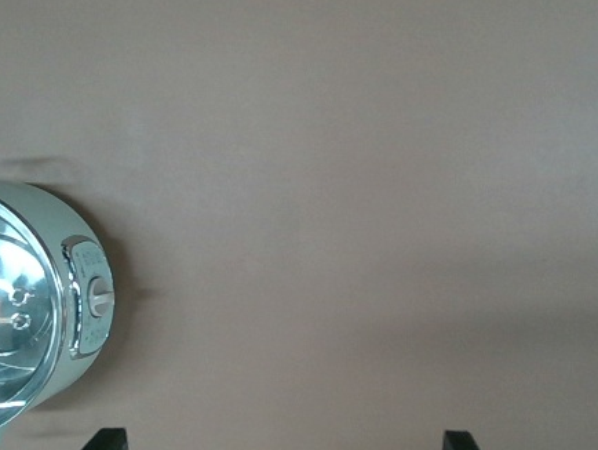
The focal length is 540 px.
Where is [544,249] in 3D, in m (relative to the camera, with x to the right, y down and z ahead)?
(0.287, 0.028, 0.611)

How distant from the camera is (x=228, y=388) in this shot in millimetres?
624

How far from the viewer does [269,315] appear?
621 millimetres

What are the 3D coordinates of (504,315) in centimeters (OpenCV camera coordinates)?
(24.2, 10.6, 61.3)

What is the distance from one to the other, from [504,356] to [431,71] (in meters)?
0.342

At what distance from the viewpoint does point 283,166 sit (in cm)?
61.7

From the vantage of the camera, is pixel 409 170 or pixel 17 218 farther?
pixel 409 170

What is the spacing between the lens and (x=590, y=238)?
60.9cm

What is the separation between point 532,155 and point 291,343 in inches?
13.92

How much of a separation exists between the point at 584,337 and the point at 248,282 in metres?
0.402

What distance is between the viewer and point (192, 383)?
62.5 cm

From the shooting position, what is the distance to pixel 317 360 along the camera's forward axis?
24.42 inches

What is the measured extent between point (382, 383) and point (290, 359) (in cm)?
11.3

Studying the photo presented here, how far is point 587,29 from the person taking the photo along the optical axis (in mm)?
606

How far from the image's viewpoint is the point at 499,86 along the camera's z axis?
609mm

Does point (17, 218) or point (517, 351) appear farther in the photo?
point (517, 351)

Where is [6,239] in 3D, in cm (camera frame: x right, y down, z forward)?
(-29.2, 1.5, 54.1)

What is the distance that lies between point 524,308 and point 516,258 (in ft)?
0.196

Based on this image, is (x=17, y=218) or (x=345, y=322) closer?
(x=17, y=218)

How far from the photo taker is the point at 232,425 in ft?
2.049

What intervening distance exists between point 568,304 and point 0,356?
2.048 feet
